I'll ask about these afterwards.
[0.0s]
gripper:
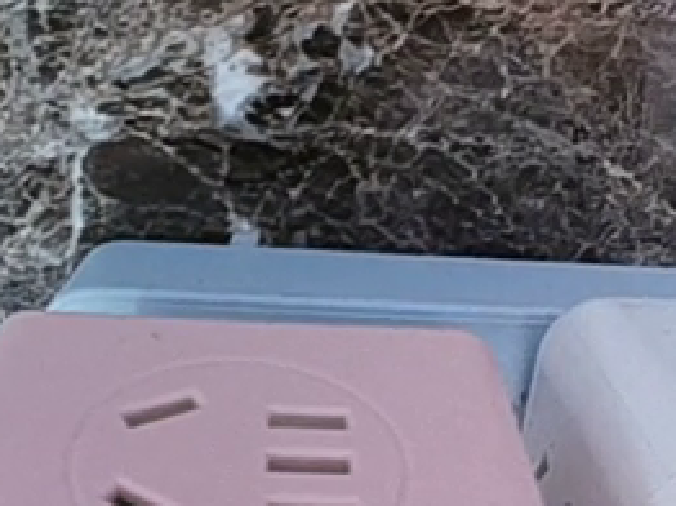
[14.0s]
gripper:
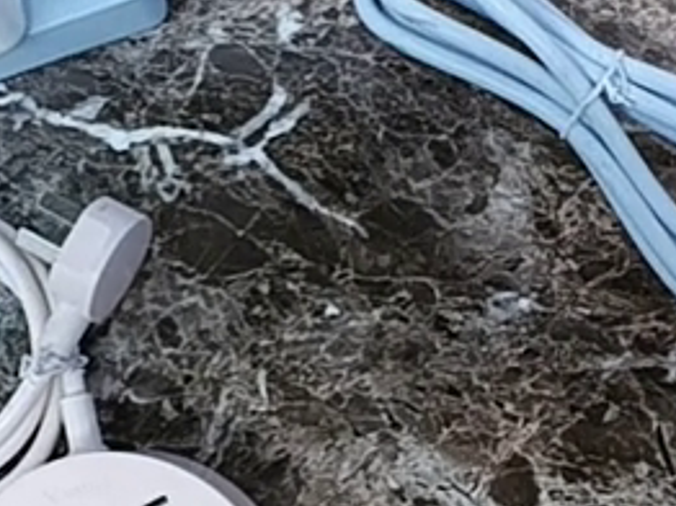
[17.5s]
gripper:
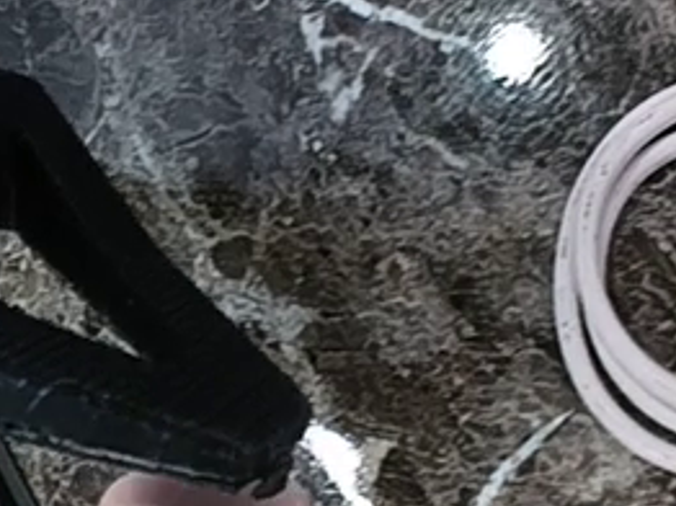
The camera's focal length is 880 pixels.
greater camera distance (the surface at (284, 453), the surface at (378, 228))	the surface at (378, 228)
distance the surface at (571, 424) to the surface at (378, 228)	8.6 centimeters
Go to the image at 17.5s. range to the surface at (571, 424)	24.3 centimeters
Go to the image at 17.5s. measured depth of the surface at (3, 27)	38.3 centimeters
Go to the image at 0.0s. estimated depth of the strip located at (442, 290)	13.2 centimeters
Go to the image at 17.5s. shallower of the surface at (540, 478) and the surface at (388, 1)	the surface at (540, 478)
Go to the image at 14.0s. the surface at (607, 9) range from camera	29.5 centimeters
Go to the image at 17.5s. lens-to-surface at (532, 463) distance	24.6 centimeters
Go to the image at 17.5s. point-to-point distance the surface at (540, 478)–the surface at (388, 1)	16.1 centimeters
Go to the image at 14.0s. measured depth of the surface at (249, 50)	29.7 centimeters
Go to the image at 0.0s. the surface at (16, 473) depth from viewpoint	7.3 centimeters
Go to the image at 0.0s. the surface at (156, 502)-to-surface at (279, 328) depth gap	2.4 centimeters
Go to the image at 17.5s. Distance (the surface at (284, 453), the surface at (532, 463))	17.0 centimeters
